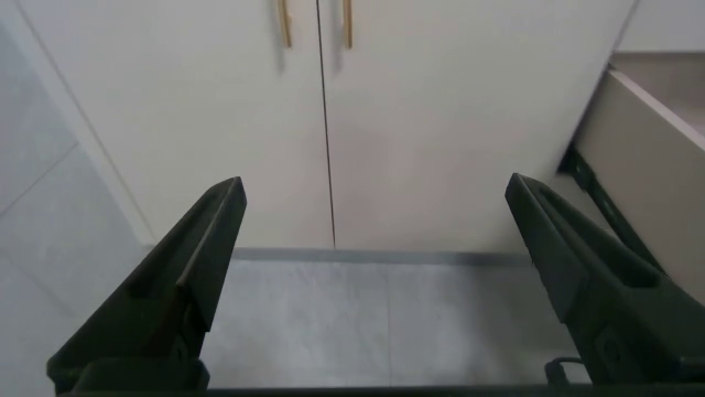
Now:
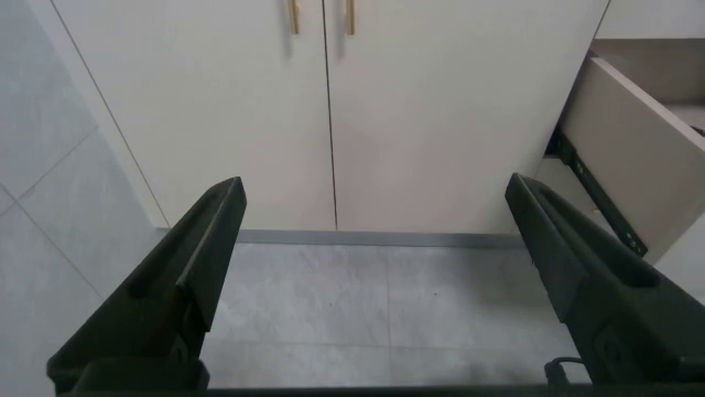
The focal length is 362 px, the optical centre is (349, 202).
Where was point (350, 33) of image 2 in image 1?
[348, 46]
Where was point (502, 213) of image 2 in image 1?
[511, 228]
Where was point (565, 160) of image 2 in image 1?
[582, 184]
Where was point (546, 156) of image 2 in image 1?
[560, 173]
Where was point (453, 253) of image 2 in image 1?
[458, 271]
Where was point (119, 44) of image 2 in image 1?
[98, 56]
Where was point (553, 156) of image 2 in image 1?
[567, 174]
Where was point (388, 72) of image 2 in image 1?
[389, 86]
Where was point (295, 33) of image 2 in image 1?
[288, 46]
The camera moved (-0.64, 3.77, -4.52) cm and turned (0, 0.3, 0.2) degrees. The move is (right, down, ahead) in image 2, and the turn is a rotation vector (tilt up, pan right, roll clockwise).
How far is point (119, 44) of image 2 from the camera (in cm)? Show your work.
Match in image 1: (98, 56)
Lens distortion: small
Corrected for the turn = (98, 56) rotated by (0, -0.3, -0.2) degrees = (95, 56)
Parallax in x = 95 − 119 = -24 px
Pixels from centre = 95 − 349 = -254 px
Depth = (focal length × move right − pixels from centre × move ahead) ÷ parallax = (362 × (-0.64) − (-254) × (-4.52)) ÷ (-24) = (-231.68 − 1148.08) ÷ (-24) = -1379.76 ÷ (-24) = 57.5 cm
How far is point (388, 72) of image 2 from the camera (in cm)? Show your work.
Match in image 1: (389, 86)
Lens distortion: small
Corrected for the turn = (389, 86) rotated by (0, -0.3, -0.2) degrees = (387, 86)
Parallax in y = 86 − 72 = 14 px
Pixels from centre = 86 − 202 = -116 px
Depth = (focal length × move down − pixels from centre × move ahead) ÷ parallax = (362 × 3.77 − (-116) × (-4.52)) ÷ 14 = (1364.74 − 524.32) ÷ 14 = 840.42 ÷ 14 = 60.0 cm
